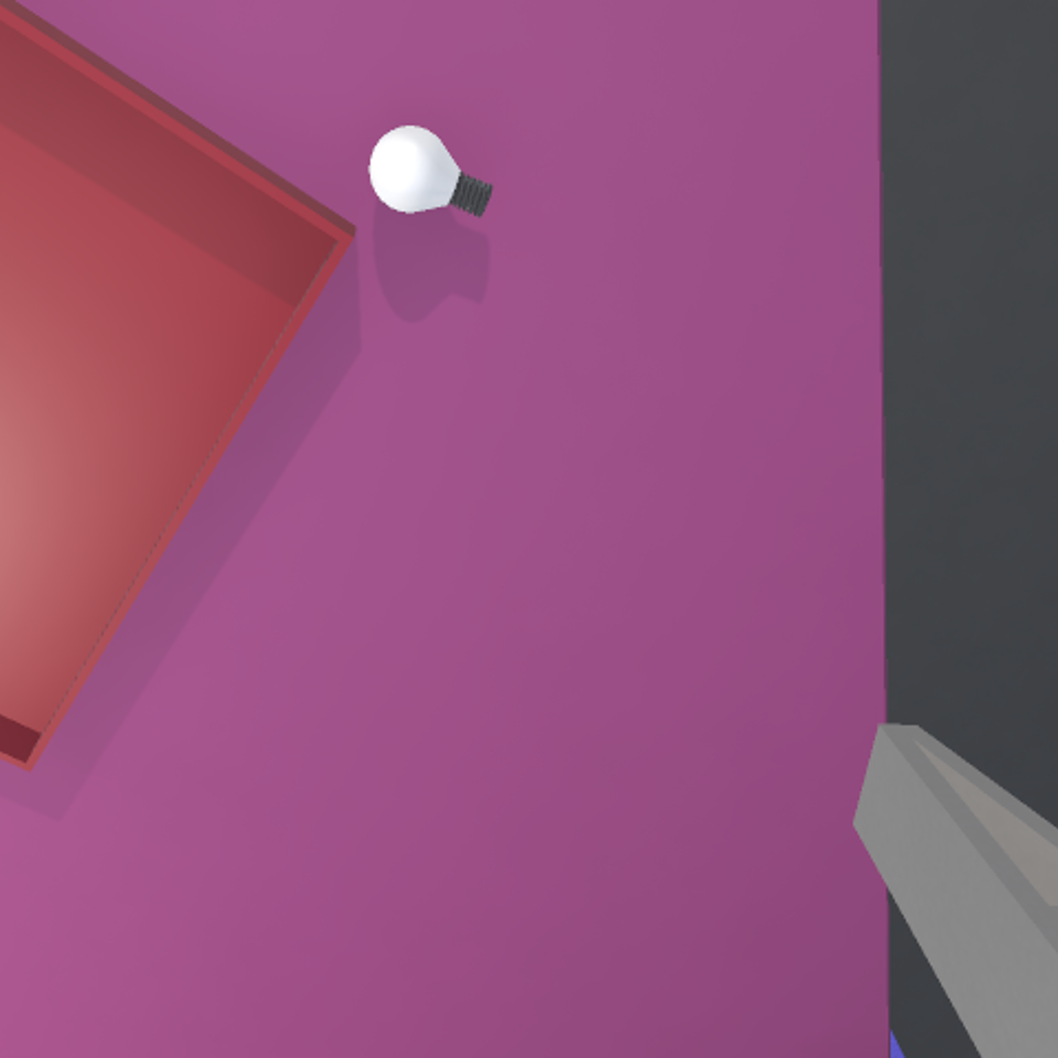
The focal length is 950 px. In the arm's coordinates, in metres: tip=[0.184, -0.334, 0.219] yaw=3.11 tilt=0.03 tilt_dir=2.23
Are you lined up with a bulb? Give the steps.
Bulb: pixel (422, 175)
Going straight down, the gripper lands at: (401, 257)
Error right in the picture: about 0.006 m
Error up in the picture: about 0.031 m
Picture right, in the arm's axes = (cos(yaw), sin(yaw)) = (cos(3.11), sin(3.11)) = (-1.000, 0.032)
Picture up, in the arm's axes = (-sin(yaw), cos(yaw)) = (-0.032, -1.000)
Move = error right * picture right + error up * picture up = 0.006 * (-1.000, 0.032) + 0.031 * (-0.032, -1.000) = (-0.007, -0.031) m
Goal = tip + move = (0.184, -0.334) + (-0.007, -0.031) = (0.177, -0.365) m
Length of the move = sqrt((-0.007)^2 + (-0.031)^2) = 0.032 m
Lined up (within 0.02 m)? 0.032 >= 0.02, so no
